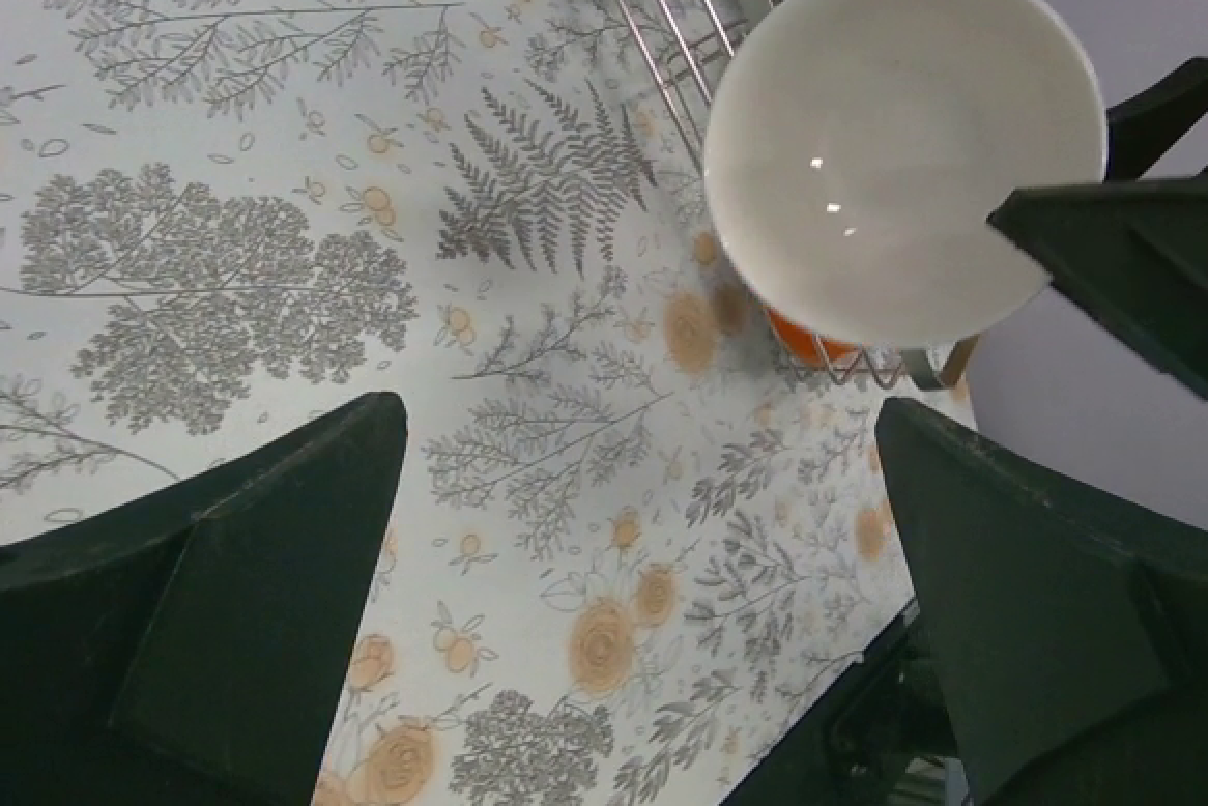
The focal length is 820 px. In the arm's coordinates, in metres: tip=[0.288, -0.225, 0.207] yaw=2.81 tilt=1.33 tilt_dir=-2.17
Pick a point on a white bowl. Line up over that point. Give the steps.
White bowl: at (904, 92)
Spot straight below the gripper: (232, 491)
Error right in the image ≈ 0.116 m
Error up in the image ≈ 0.124 m
Image right, in the arm's axes = (cos(yaw), sin(yaw)) = (cos(2.81), sin(2.81)) = (-0.946, 0.326)
Image up, in the arm's axes = (-sin(yaw), cos(yaw)) = (-0.326, -0.946)
Move = error right * image right + error up * image up = 0.116 * (-0.946, 0.326) + 0.124 * (-0.326, -0.946) = (-0.150, -0.079) m
Goal = tip + move = (0.288, -0.225) + (-0.150, -0.079) = (0.138, -0.304) m
Length of the move = sqrt((-0.150)^2 + (-0.079)^2) = 0.170 m
Lined up before the move (within 0.02 m)? 0.170 >= 0.02, so no
